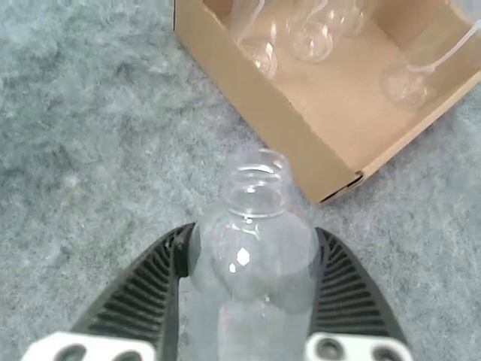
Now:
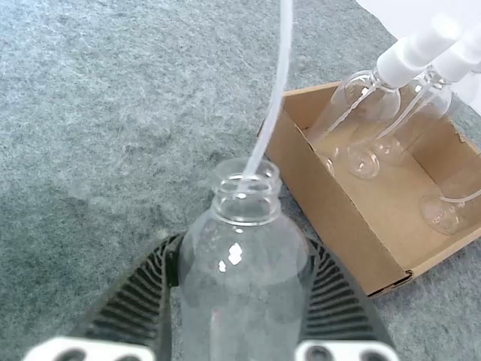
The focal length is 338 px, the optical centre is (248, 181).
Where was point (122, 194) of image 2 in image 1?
[12, 142]
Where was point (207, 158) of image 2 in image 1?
[112, 74]
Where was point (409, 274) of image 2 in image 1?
[360, 175]
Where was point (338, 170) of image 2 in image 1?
[283, 57]
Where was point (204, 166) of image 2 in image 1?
[110, 85]
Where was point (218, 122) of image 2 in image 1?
[120, 21]
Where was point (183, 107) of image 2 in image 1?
[68, 9]
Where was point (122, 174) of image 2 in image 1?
[7, 117]
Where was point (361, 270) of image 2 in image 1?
[312, 175]
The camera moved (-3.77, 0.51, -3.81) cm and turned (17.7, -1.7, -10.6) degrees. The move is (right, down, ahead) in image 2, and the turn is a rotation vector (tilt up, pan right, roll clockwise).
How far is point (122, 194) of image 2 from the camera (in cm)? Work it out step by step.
In image 1: (12, 142)
Lens distortion: small
Corrected for the turn = (12, 142) rotated by (-17.7, 1.7, 10.6) degrees = (29, 205)
Disparity in x = 29 - 122 = -93 px
Pixels from centre = 29 - 248 = -219 px
Depth = (focal length * move right - pixels from centre * move ahead) / disparity = (338 * (-3.77) - (-219) * (-3.81)) / (-93) = (-1274.26 - 834.39) / (-93) = -2108.65 / (-93) = 22.7 cm
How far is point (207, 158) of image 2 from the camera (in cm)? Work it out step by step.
In image 1: (112, 74)
Lens distortion: small
Corrected for the turn = (112, 74) rotated by (-17.7, 1.7, 10.6) degrees = (142, 161)
Disparity in x = 142 - 207 = -65 px
Pixels from centre = 142 - 248 = -106 px
Depth = (focal length * move right - pixels from centre * move ahead) / disparity = (338 * (-3.77) - (-106) * (-3.81)) / (-65) = (-1274.26 - 403.86) / (-65) = -1678.12 / (-65) = 25.8 cm
